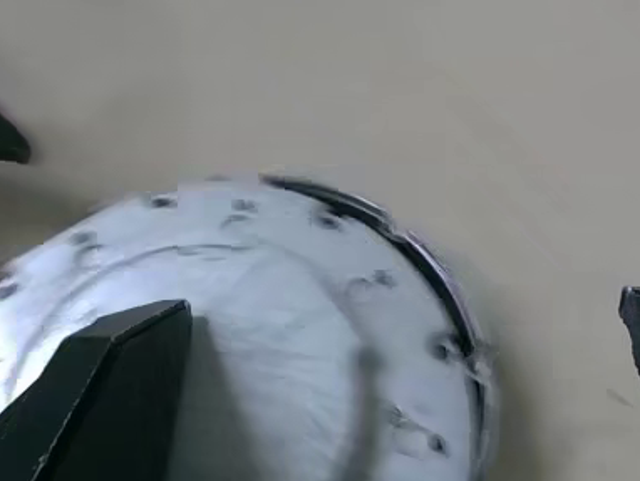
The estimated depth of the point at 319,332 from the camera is 10.9 cm.
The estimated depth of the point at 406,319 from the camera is 11.8 cm.
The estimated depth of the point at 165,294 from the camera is 11.7 cm.
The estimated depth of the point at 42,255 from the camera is 12.0 cm.
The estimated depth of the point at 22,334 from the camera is 10.7 cm.
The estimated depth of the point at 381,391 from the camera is 10.9 cm.
